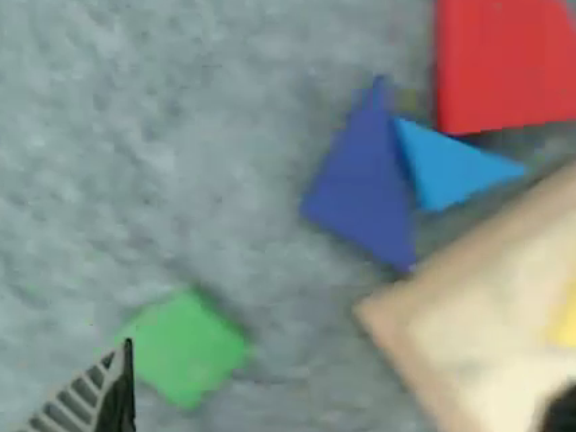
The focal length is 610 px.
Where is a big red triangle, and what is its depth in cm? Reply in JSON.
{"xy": [510, 47], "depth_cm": 18.6}
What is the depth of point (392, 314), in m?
0.220
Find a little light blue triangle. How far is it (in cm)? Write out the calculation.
Pixel: (450, 167)
Edges: (434, 210), (460, 142)
Size in pixels = sqrt((460 - 434)^2 + (210 - 142)^2) = 73 px
Actual size ≈ 2.3 cm
Depth = focal length * actual size / size in pixels = 610 * 2.3 / 73 = 19.2 cm
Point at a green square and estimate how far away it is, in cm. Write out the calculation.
Pixel: (185, 347)
Edges: (144, 308), (220, 384)
Size in pixels = sqrt((220 - 144)^2 + (384 - 308)^2) = 107 px
Actual size ≈ 3.9 cm
Depth = focal length * actual size / size in pixels = 610 * 3.9 / 107 = 22.2 cm
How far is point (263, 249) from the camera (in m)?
0.213
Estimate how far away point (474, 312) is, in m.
0.228
